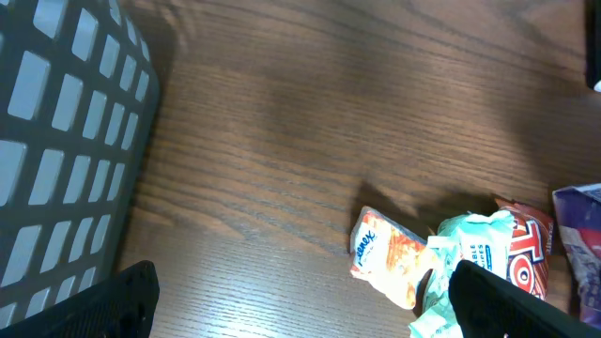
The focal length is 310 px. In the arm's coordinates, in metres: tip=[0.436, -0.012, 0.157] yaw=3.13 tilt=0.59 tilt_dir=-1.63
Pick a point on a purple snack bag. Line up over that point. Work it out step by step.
Purple snack bag: at (577, 200)
Spot straight below the gripper: (294, 235)
Gap right in the picture ≈ 0.224 m
Gap up in the picture ≈ 0.033 m
Picture right, in the arm's axes = (cos(yaw), sin(yaw)) = (cos(3.13), sin(3.13)) = (-1.000, 0.012)
Picture up, in the arm's axes = (-sin(yaw), cos(yaw)) = (-0.012, -1.000)
Move = gap right × picture right + gap up × picture up = 0.224 × (-1.000, 0.012) + 0.033 × (-0.012, -1.000) = (-0.224, -0.030) m
New position = tip + move = (0.436, -0.012) + (-0.224, -0.030) = (0.212, -0.042) m
Distance to move = √((-0.224)² + (-0.030)²) = 0.226 m
Lined up before moving (within 0.02 m)? 0.226 ≥ 0.02, so no
